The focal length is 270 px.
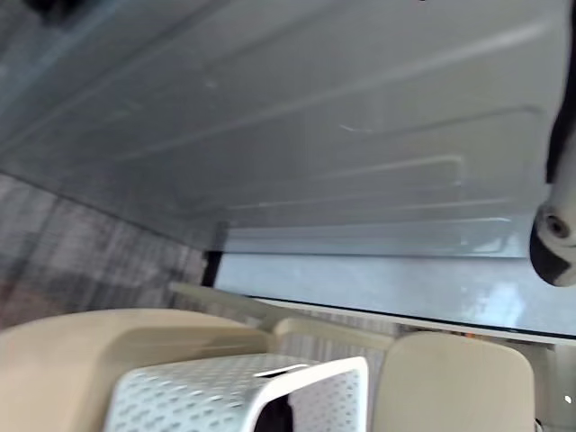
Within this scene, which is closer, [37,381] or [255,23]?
[37,381]

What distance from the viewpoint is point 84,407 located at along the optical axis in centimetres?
11.1

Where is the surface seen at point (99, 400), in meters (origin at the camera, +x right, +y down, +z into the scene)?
(-0.084, 0.075, 0.115)

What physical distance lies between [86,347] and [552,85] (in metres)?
0.301

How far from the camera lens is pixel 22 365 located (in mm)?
99

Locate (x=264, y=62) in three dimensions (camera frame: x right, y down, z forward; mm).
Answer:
(-24, -121, 205)

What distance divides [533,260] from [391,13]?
16.6 cm

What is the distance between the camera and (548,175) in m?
0.124

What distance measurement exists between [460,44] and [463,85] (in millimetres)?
33

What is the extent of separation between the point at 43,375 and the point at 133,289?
0.821 metres

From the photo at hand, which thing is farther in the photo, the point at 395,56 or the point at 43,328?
the point at 395,56

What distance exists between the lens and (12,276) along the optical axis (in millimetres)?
604

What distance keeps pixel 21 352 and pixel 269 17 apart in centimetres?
21.2

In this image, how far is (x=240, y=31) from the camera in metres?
0.185

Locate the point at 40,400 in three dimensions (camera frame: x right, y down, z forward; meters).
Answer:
(-0.096, 0.067, 0.101)

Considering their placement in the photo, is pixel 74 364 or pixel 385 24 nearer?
pixel 74 364

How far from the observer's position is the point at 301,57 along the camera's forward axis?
7.62 inches

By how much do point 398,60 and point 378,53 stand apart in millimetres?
14

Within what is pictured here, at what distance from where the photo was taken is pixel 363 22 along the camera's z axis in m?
0.164

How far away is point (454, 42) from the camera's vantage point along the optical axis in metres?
0.164

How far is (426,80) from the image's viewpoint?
192 mm
